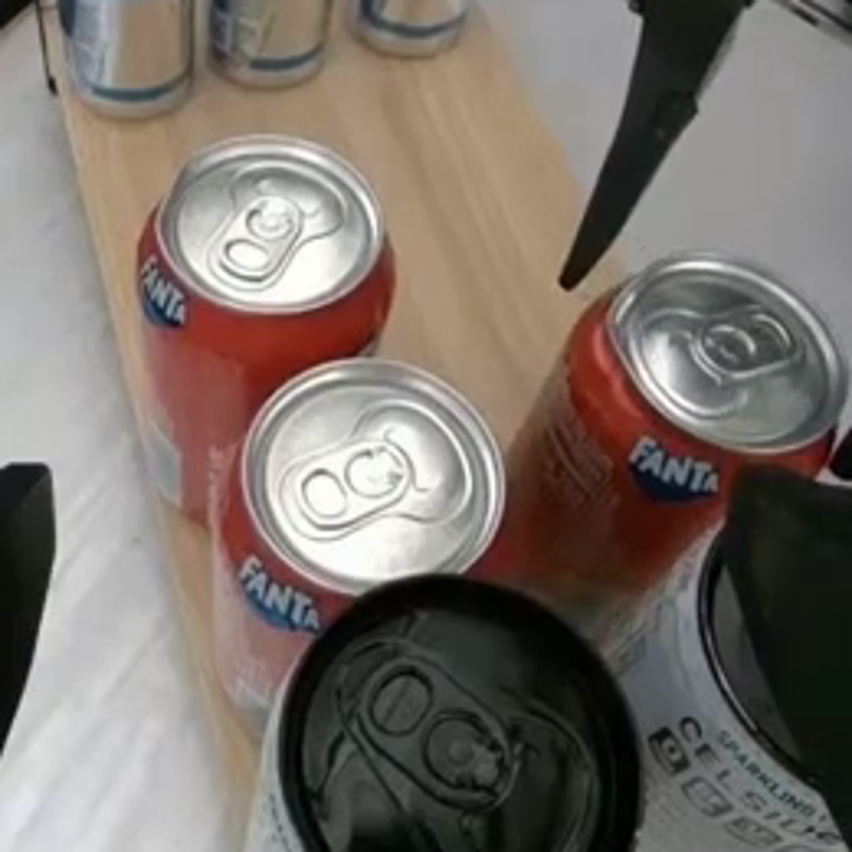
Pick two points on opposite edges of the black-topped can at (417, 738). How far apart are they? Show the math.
Real span ≈ 5.5 cm
Opposite edges: (267, 738), (634, 738)
Span in the image = 634 - 267 = 367 px
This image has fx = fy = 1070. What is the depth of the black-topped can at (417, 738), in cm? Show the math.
Distance from the camera = focal length × real span / span in the image = 1070 × 5.5 / 367 = 16.0 cm
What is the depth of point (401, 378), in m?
0.227
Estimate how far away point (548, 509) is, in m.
0.235
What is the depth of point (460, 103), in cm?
45.9
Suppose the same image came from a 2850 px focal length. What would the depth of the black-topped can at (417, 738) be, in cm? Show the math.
Distance from the camera = focal length × real span / span in the image = 2850 × 5.5 / 367 = 42.7 cm
